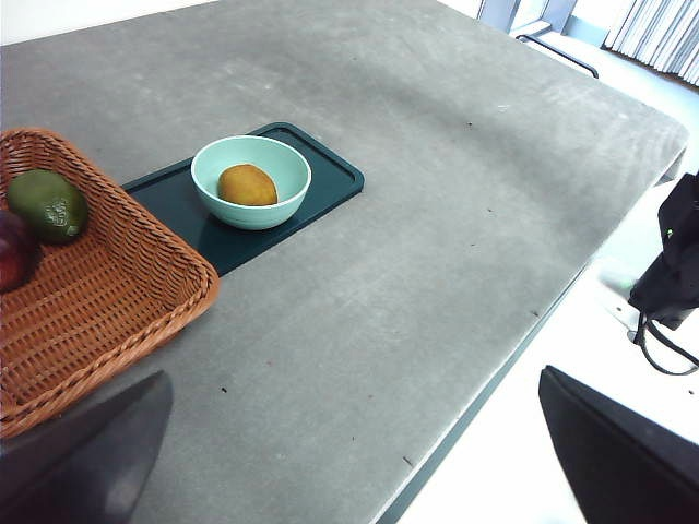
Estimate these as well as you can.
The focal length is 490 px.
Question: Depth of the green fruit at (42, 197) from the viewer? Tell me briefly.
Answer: Roughly 43.5 cm.

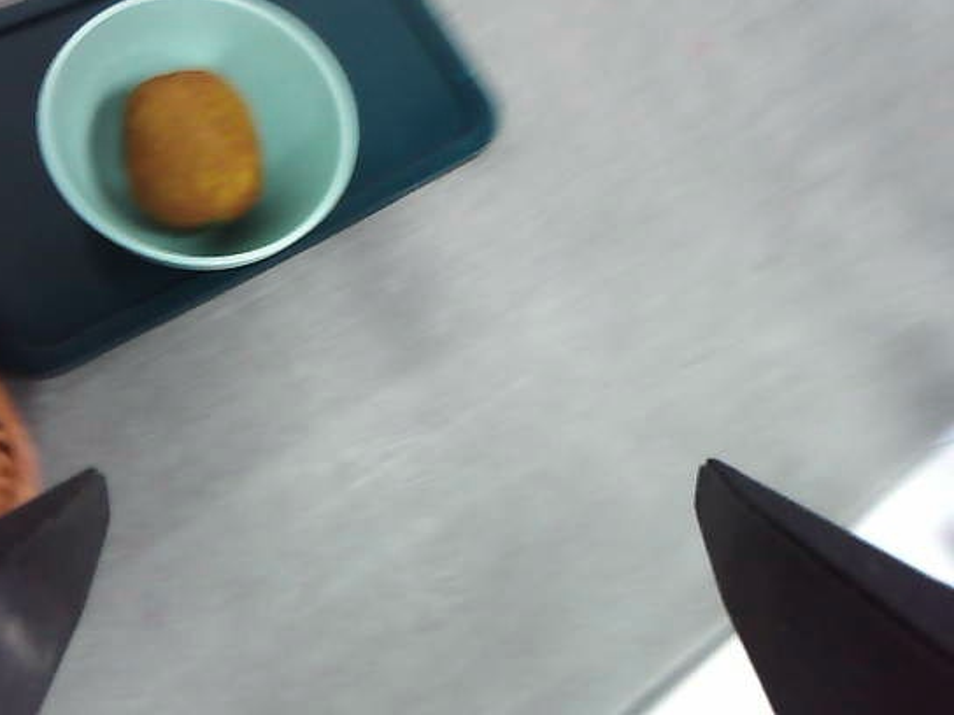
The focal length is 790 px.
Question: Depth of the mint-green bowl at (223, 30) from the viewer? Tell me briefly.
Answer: Roughly 35.5 cm.

